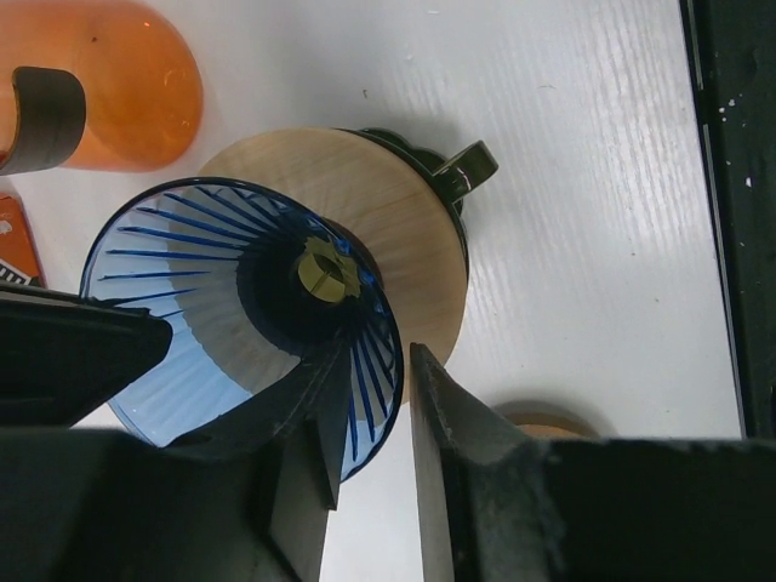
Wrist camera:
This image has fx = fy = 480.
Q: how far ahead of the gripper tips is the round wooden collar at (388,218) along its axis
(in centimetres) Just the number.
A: 4.1
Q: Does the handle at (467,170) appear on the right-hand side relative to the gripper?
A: yes
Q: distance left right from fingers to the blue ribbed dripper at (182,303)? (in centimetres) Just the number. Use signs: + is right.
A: -6.7
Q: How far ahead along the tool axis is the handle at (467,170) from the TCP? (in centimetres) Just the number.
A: 6.9
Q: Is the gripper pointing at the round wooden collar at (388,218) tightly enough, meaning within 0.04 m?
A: yes
